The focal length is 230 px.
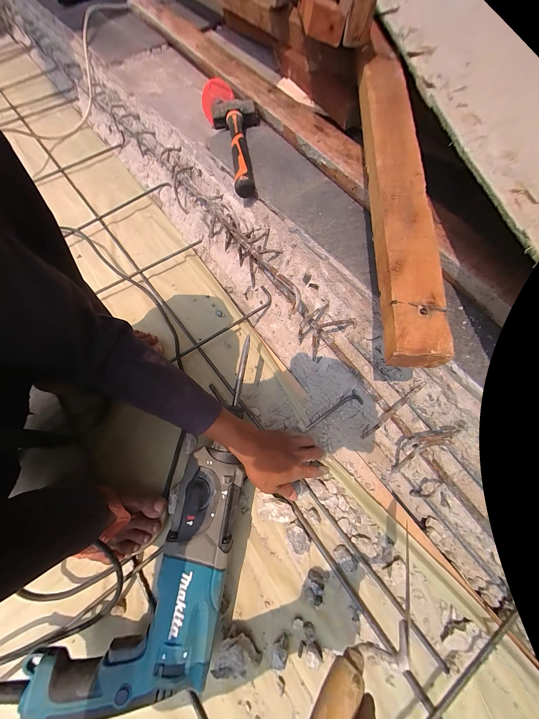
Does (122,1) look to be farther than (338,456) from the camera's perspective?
Yes

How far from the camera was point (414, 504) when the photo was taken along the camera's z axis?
1.332ft

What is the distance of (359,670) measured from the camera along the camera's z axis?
19.6cm

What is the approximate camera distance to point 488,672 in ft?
0.940

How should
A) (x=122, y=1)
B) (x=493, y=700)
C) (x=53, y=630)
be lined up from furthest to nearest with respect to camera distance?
(x=122, y=1), (x=53, y=630), (x=493, y=700)

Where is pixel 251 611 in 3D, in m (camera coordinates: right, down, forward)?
(-0.025, 0.357, 0.321)

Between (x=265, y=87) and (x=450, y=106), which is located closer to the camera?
(x=450, y=106)

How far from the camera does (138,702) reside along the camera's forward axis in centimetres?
25.7

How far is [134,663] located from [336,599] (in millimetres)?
261

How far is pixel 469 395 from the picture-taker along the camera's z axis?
11.98 inches

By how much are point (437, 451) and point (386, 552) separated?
167 mm

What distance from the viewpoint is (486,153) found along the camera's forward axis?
24.8cm

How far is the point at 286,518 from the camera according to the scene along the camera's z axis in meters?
0.355

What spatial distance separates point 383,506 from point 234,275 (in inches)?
21.04

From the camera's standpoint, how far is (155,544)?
1.172ft

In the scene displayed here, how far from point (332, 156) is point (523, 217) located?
1.160 feet

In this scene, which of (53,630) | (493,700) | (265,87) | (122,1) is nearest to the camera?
(493,700)

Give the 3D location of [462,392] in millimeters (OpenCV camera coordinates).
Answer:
(262, 44, 309)

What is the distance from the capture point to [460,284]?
1.090 ft

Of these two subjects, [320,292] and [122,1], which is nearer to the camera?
[320,292]

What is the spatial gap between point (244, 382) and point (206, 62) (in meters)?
0.832

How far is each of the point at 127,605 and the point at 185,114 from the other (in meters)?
1.024

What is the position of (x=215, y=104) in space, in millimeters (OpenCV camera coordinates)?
(-120, -569, 506)
